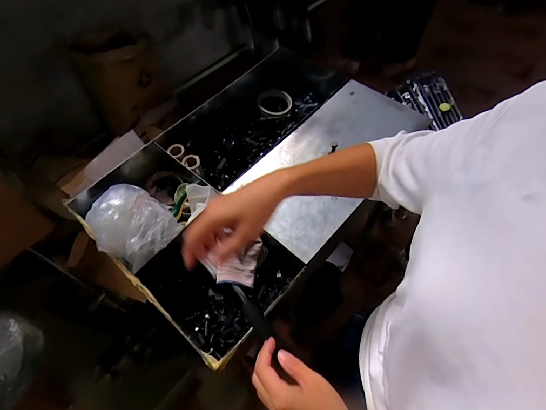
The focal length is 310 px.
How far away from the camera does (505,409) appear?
19.6 centimetres

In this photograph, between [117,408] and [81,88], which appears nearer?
[117,408]

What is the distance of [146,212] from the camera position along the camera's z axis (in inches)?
19.10

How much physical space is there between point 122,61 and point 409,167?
1539 millimetres

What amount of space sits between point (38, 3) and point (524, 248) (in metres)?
1.832

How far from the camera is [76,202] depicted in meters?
0.617

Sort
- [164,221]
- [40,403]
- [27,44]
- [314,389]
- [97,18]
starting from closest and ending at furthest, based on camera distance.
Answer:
[314,389] < [164,221] < [40,403] < [27,44] < [97,18]

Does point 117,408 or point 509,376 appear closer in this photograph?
point 509,376

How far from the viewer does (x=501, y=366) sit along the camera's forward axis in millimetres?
201

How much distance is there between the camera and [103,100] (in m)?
1.516

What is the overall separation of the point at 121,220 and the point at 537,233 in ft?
1.568

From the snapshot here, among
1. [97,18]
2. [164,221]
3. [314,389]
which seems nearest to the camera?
[314,389]

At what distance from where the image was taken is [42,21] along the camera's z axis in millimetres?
1353

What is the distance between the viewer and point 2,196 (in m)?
0.539

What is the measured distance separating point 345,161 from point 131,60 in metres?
1.522

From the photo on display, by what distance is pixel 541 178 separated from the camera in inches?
8.06

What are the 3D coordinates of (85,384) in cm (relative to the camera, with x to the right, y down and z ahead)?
(-73.3, 70.2, 121.4)

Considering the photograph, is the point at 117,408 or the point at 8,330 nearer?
the point at 8,330

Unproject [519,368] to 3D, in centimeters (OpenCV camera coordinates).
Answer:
(15.4, 10.2, 19.1)

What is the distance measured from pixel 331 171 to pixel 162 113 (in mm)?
1736

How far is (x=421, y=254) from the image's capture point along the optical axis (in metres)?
0.283

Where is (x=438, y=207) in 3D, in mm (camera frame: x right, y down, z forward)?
(152, 2, 281)

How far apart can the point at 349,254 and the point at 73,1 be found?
1731 millimetres
